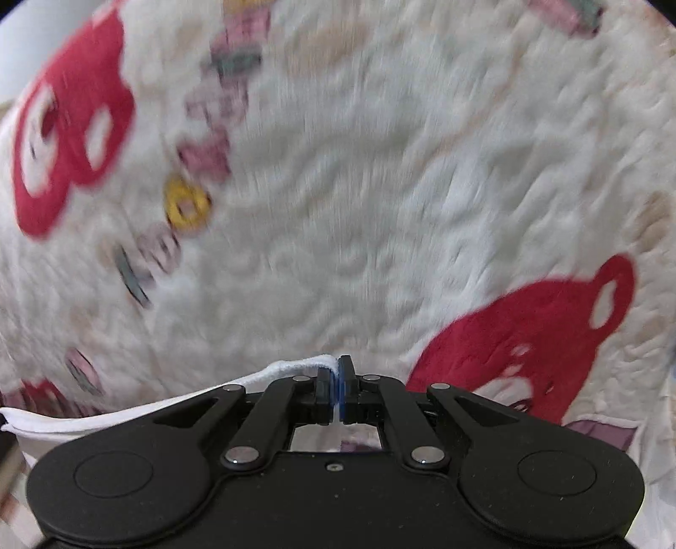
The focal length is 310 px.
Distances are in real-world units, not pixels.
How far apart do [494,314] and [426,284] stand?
2.16 inches

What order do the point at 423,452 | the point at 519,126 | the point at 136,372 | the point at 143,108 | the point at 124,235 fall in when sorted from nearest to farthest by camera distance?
the point at 423,452 < the point at 519,126 < the point at 143,108 < the point at 124,235 < the point at 136,372

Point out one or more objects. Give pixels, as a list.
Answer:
- garment [292, 368]

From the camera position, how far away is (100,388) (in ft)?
1.163

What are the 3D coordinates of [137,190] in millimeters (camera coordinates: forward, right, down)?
(213, -161, -85)

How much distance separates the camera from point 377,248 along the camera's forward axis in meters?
0.204

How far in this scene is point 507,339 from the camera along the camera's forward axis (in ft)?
0.670

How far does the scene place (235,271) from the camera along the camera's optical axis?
23.0 centimetres

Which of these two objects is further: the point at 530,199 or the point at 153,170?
the point at 153,170

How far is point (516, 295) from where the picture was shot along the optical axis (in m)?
0.195

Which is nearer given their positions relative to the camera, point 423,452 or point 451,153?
point 423,452

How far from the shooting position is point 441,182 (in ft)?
0.578

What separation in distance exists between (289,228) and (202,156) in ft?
0.276

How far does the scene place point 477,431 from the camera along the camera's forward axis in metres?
0.062

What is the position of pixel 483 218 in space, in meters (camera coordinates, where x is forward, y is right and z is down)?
(0.179, 0.096, -0.047)

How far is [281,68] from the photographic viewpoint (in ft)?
0.530

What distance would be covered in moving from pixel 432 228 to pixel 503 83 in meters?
0.109

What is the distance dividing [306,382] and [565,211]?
0.197m
